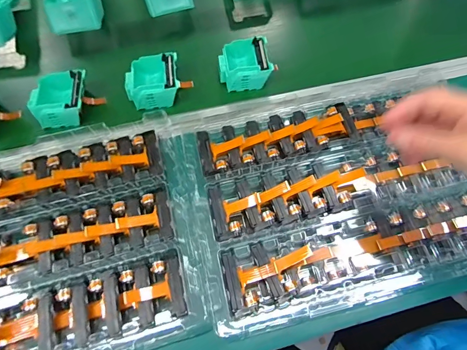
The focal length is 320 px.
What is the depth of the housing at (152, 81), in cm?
48.4
